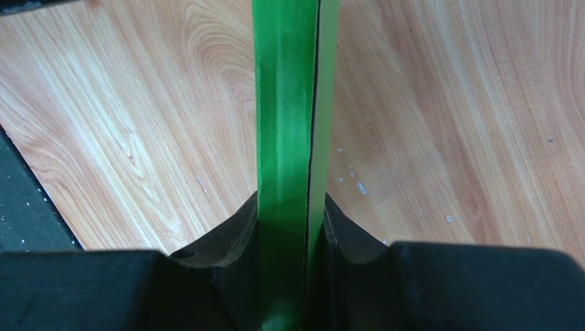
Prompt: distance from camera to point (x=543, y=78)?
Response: Measured from the camera, point (x=543, y=78) is 14.7 cm away.

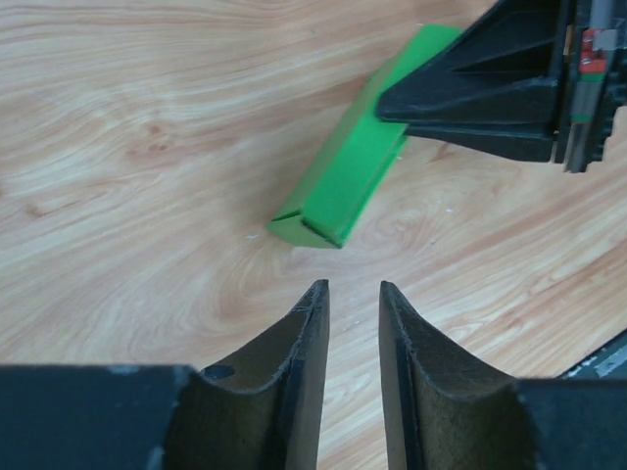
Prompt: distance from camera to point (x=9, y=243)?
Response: Measured from the camera, point (x=9, y=243) is 24.2 cm away.

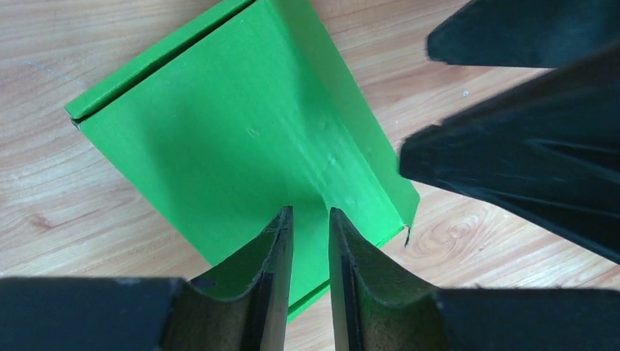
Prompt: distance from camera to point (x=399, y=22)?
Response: Measured from the camera, point (x=399, y=22) is 17.4 cm away.

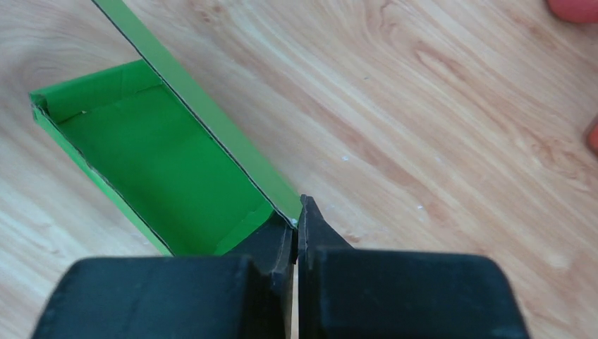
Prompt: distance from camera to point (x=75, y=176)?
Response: Measured from the camera, point (x=75, y=176) is 20.1 cm away.

